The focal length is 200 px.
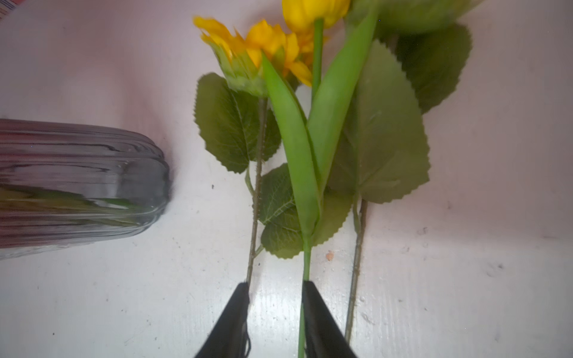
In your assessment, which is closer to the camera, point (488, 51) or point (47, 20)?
point (488, 51)

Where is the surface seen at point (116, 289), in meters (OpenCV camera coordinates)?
(-0.199, 0.130, 0.250)

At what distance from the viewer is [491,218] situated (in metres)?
0.120

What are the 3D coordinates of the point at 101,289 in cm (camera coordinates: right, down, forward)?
(-22.9, 13.6, 26.2)

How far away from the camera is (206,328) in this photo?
0.648 feet

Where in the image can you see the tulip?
[307, 257]

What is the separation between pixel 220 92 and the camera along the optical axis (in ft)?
0.504

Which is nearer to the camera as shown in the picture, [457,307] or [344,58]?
[344,58]

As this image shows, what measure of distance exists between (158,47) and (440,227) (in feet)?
1.015

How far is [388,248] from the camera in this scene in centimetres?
14.0

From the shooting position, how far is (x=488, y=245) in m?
0.120

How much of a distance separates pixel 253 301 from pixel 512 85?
9.00 inches

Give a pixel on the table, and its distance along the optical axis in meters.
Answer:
(465, 279), 0.124 meters

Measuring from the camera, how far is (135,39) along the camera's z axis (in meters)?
0.244

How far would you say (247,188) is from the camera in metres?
0.182

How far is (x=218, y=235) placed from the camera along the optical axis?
0.193 meters

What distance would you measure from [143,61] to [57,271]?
0.321 meters

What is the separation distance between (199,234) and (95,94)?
24.3 cm

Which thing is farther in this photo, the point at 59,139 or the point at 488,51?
the point at 59,139
